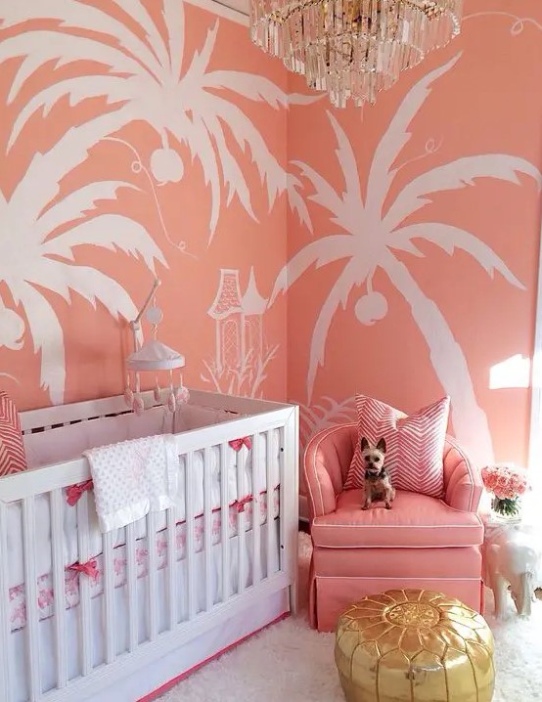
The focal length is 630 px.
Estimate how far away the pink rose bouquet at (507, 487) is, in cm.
251.4
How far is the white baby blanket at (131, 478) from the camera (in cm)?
180.7
